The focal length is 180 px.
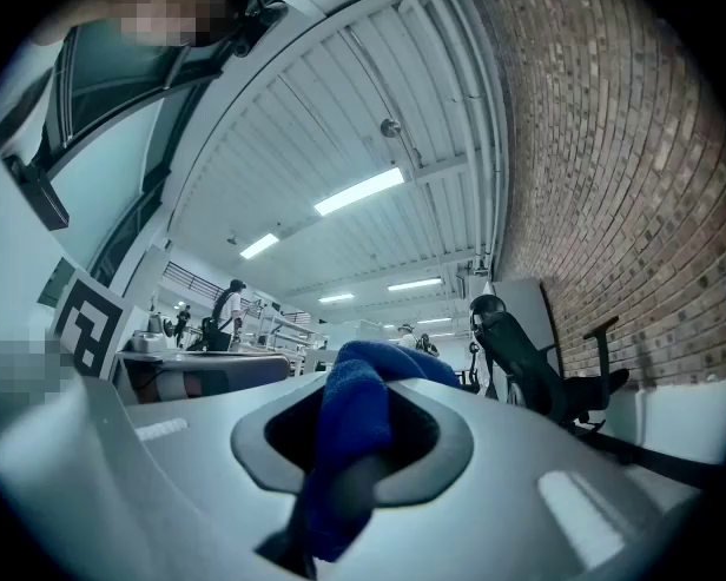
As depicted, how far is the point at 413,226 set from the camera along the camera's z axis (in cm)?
298.4

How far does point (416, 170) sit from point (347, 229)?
157.4cm

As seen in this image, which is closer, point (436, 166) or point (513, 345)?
point (513, 345)

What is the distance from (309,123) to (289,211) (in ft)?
5.027

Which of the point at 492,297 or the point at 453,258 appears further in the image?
the point at 453,258

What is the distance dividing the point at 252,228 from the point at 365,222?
230.3cm

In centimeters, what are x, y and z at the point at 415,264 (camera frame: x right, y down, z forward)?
(118.5, -58.4, 389.4)

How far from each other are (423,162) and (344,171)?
1.047 m

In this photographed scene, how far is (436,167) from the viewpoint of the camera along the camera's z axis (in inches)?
72.50

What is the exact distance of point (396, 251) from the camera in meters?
3.657

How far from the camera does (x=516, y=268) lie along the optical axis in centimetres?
208.1

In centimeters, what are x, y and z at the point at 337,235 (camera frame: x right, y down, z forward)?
(-48.7, -106.7, 329.5)

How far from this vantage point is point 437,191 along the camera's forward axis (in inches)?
89.65

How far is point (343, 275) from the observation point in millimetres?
4647

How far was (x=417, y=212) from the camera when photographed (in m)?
2.691

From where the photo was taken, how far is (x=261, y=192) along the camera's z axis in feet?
7.897

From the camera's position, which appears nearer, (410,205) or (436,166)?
(436,166)

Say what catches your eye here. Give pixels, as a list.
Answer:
- cloth [358, 405]
